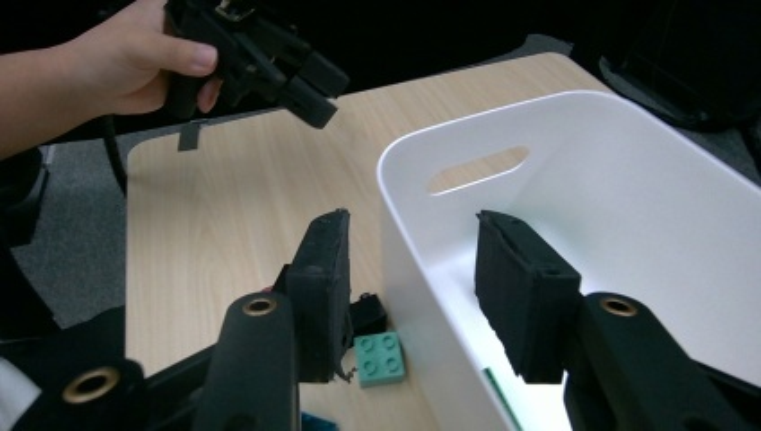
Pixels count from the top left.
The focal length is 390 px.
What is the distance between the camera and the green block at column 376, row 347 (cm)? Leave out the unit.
27.8
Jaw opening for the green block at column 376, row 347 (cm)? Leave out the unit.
3.0
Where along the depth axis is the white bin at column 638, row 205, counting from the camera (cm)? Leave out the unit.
26.3
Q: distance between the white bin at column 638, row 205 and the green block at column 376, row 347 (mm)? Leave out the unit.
205
